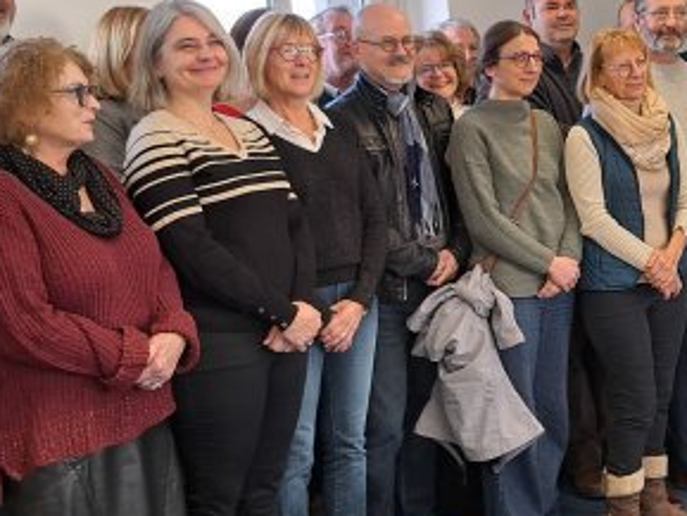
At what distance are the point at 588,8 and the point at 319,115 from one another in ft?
13.2

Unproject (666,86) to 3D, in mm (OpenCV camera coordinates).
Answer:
(1060, -562, 3719)

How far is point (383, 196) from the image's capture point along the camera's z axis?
125 inches

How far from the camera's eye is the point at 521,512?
11.1 ft

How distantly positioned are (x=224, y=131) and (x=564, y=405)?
1.33m

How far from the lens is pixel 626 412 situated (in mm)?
3317

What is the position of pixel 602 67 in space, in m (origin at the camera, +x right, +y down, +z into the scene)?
(0.75, -0.55, 3.31)

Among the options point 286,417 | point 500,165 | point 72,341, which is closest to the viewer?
point 72,341

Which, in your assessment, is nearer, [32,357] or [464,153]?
[32,357]

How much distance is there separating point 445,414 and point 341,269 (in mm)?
630

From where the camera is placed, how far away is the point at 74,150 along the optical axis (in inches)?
96.5

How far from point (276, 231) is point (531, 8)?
1.90 meters

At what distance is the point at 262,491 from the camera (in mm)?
2756

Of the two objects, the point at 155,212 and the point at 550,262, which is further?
the point at 550,262

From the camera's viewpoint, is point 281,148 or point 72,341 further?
point 281,148

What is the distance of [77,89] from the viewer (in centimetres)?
237

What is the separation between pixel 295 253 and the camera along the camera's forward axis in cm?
273

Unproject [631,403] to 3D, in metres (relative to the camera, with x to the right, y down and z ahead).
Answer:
(0.82, 0.42, 3.30)

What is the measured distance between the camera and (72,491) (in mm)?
2323

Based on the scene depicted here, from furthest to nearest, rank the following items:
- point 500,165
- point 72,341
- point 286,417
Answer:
point 500,165
point 286,417
point 72,341

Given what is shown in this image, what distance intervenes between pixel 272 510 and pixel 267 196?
0.73m

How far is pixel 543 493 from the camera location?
135 inches

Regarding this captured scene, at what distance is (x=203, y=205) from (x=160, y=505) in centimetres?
63
